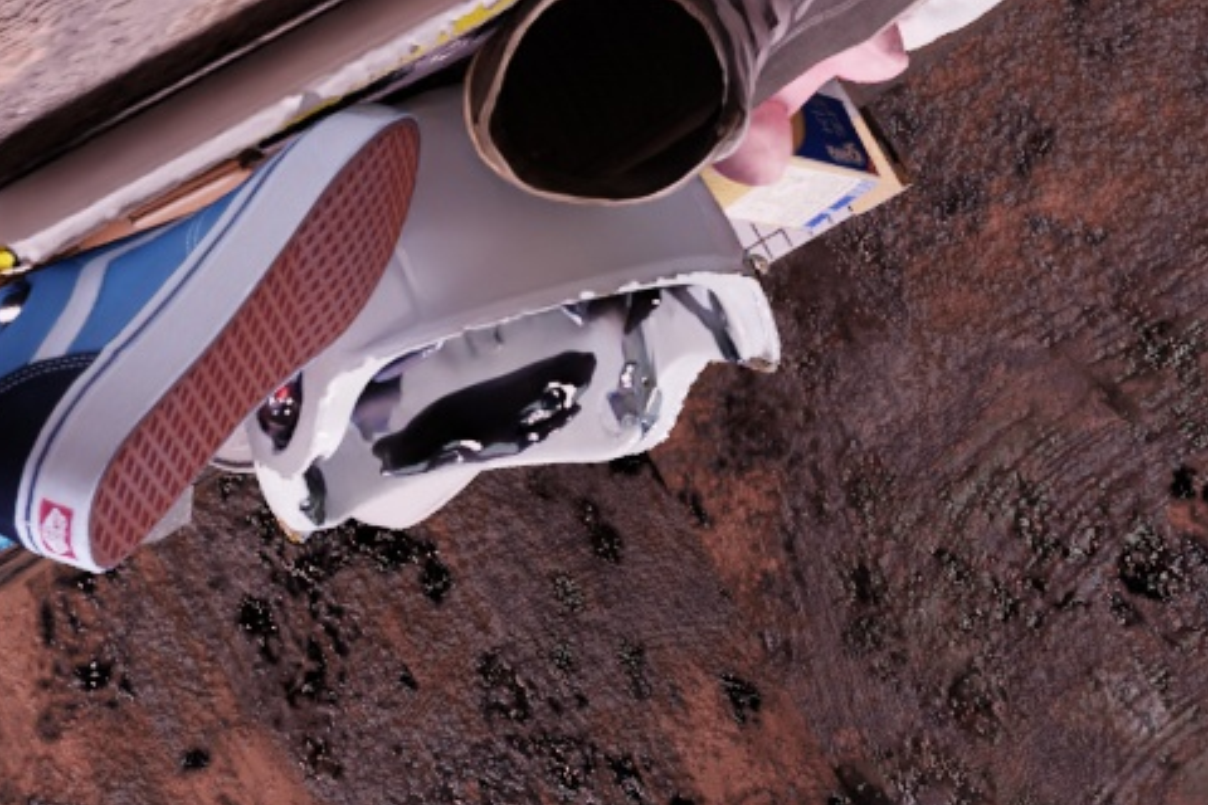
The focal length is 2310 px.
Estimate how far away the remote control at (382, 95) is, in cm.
90.3
